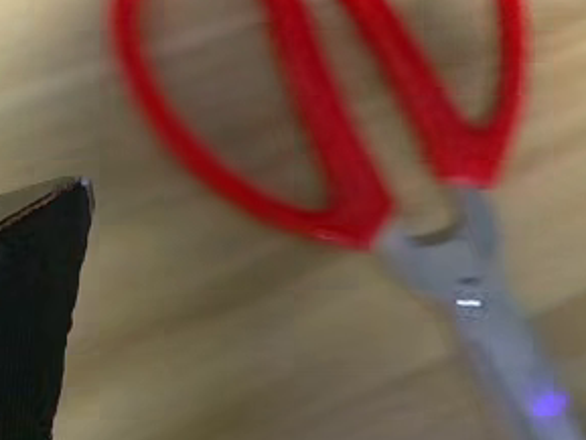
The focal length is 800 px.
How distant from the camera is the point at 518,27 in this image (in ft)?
0.567

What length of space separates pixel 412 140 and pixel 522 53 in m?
0.031

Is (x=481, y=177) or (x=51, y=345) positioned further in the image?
(x=481, y=177)

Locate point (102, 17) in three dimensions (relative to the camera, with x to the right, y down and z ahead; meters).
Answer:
(-0.041, -0.044, 0.169)

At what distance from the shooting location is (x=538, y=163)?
0.586 feet

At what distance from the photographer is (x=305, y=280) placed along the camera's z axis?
0.167 m

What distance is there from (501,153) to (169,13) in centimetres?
7.8

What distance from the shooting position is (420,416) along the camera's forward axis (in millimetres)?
167

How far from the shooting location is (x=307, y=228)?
16.2 centimetres

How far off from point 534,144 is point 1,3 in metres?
0.121

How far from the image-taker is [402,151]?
17.4 centimetres

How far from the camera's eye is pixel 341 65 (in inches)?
6.86

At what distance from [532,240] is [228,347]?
0.070 meters

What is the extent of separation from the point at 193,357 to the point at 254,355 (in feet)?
0.040

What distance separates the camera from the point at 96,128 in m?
0.165

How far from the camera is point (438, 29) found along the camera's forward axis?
17.8cm

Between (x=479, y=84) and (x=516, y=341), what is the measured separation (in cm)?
5.7

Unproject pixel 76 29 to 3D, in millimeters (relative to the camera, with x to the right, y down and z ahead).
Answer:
(-47, -41, 168)

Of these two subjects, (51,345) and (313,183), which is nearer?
(51,345)

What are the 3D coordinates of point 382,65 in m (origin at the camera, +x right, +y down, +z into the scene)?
(0.019, -0.034, 0.171)
